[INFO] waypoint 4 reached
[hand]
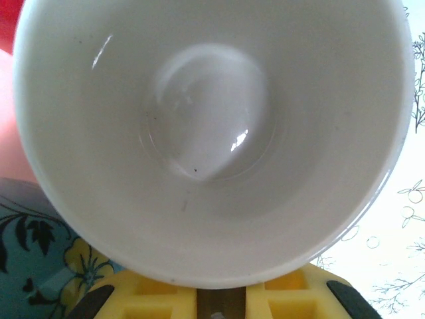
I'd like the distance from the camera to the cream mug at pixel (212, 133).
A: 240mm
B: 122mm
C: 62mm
B: 122mm
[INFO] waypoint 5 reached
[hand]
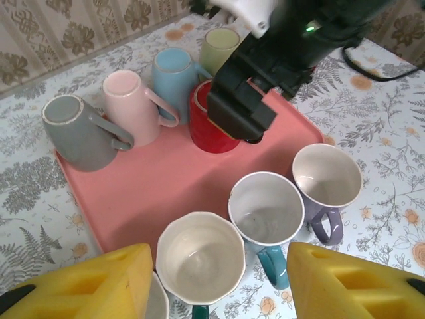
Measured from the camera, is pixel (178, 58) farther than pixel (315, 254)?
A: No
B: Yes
B: Yes
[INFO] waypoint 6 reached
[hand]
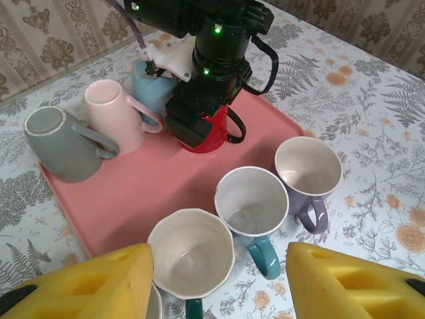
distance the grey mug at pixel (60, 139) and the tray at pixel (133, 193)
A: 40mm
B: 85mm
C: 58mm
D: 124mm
D: 124mm
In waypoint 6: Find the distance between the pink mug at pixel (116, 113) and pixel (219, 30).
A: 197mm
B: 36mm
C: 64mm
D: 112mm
A: 197mm
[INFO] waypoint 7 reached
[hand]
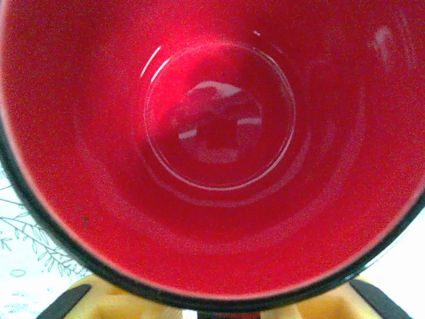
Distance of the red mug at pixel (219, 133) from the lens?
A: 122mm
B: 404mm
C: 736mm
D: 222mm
A: 122mm
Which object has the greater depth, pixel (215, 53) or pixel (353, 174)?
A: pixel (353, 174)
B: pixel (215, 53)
B: pixel (215, 53)
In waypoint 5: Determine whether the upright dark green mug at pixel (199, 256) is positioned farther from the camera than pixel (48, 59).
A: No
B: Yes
A: No
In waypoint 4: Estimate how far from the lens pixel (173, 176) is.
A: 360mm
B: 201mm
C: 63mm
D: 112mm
D: 112mm
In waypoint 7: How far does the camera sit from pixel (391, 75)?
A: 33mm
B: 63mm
B: 63mm
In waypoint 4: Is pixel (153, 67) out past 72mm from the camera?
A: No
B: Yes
B: Yes
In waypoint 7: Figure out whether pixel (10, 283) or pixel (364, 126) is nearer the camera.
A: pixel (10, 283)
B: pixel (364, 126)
B: pixel (364, 126)
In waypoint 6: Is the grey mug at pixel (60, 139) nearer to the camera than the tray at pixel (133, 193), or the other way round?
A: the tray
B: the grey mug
B: the grey mug
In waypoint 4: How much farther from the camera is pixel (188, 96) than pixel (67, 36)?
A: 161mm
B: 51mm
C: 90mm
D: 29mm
B: 51mm
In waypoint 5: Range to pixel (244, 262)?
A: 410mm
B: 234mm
B: 234mm
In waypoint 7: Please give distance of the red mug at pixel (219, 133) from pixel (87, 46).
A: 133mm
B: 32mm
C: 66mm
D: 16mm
C: 66mm
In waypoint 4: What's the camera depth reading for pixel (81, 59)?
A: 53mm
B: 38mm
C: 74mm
C: 74mm
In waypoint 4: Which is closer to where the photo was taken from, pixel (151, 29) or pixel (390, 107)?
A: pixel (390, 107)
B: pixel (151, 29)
A: pixel (390, 107)
